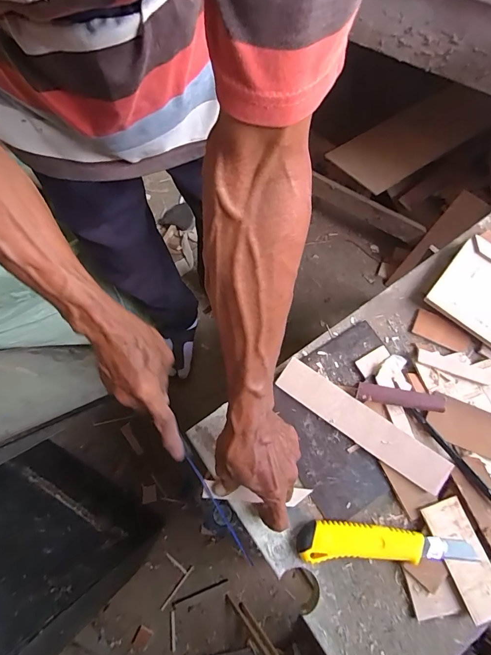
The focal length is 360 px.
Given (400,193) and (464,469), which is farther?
(400,193)

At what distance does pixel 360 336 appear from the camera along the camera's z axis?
48.4 cm

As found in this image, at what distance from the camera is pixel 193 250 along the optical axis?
3.910 feet

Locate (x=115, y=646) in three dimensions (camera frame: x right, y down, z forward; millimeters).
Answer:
(-284, 700, 800)

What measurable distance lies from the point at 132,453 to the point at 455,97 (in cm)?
137.7

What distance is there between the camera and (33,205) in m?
0.323

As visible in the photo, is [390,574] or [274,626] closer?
[390,574]

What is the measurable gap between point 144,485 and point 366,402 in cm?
70.7

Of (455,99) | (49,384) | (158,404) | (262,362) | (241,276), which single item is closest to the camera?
(241,276)

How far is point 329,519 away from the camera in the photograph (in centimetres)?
40.8

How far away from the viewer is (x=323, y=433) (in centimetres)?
44.1

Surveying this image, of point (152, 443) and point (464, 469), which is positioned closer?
point (464, 469)

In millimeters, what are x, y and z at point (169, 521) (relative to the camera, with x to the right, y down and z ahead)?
(-190, 483, 909)

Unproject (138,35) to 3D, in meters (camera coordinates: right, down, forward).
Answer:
(-0.098, -0.268, 0.330)

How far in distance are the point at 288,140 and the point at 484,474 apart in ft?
1.365

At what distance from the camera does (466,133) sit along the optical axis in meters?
1.063

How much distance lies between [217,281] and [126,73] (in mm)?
239

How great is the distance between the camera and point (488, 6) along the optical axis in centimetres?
58.0

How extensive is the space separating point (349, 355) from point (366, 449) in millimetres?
116

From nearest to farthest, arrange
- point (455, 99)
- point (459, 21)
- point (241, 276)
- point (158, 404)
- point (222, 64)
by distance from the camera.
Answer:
1. point (222, 64)
2. point (241, 276)
3. point (158, 404)
4. point (459, 21)
5. point (455, 99)

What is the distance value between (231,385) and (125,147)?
33.3 centimetres

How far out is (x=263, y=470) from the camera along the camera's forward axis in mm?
352

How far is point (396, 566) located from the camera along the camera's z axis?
39.7 centimetres
